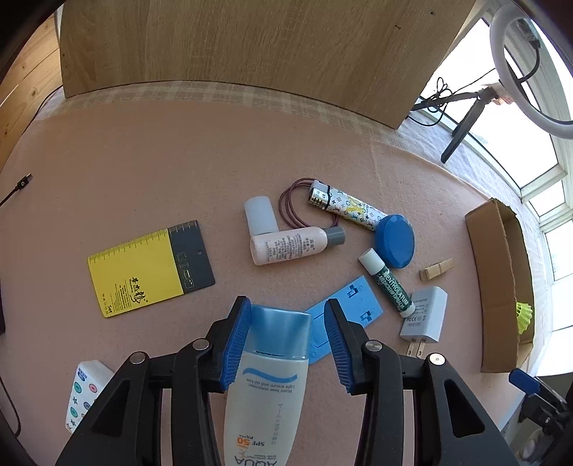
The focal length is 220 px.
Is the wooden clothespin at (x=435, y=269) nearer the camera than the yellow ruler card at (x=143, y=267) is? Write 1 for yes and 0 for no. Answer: 0
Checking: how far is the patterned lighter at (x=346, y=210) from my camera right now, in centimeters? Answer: 18.2cm
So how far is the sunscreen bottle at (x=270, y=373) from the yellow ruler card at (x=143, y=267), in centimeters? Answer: 11.0cm
